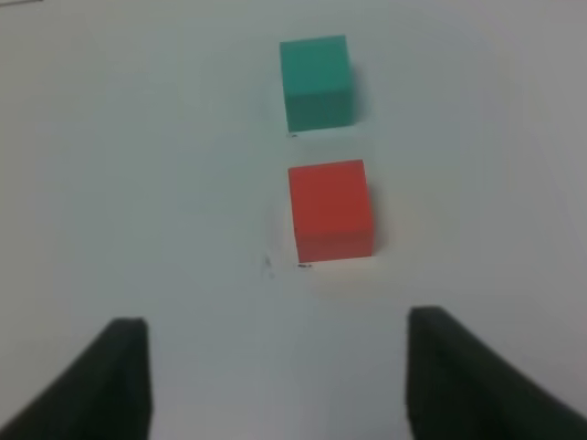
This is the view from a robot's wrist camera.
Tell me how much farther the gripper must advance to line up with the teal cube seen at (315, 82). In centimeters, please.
27.2 centimeters
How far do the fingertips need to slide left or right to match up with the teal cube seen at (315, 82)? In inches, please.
Right 1.7 inches
